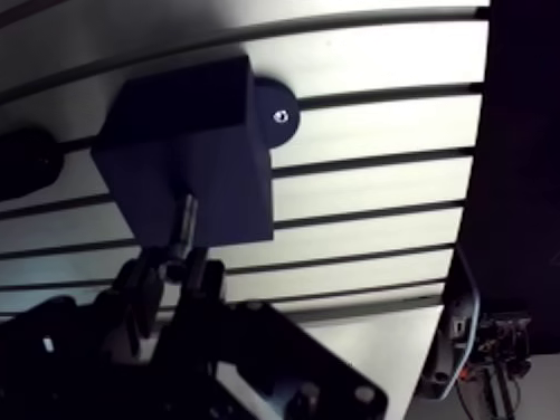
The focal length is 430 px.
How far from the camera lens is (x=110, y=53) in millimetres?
218

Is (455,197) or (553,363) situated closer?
(455,197)

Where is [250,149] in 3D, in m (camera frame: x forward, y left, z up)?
(0.185, 0.013, 0.027)

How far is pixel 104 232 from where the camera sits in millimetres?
324

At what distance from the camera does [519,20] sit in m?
1.085

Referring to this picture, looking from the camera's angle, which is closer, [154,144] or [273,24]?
[154,144]

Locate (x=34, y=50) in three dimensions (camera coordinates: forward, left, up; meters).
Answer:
(0.211, 0.144, 0.096)

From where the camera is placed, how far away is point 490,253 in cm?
187.8

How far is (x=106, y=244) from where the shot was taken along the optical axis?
33.9 centimetres

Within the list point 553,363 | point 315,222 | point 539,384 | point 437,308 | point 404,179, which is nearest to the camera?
point 404,179

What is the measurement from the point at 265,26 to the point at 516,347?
263.3cm

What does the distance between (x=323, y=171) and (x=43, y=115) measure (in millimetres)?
191

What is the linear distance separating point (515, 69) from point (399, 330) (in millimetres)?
1180

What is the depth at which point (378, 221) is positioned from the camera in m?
0.322

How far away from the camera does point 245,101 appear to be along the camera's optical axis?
0.189 meters

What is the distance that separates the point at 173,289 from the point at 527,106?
1.418m

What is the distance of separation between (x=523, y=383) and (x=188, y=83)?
10.358 feet

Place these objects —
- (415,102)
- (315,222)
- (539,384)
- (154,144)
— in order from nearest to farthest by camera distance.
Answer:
(154,144) < (415,102) < (315,222) < (539,384)

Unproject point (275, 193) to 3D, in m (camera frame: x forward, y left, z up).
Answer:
(0.299, 0.003, 0.011)

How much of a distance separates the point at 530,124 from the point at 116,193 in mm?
1565

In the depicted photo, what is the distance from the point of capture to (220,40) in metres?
0.223

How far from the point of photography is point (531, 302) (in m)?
2.241

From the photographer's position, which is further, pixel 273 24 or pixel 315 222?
pixel 315 222
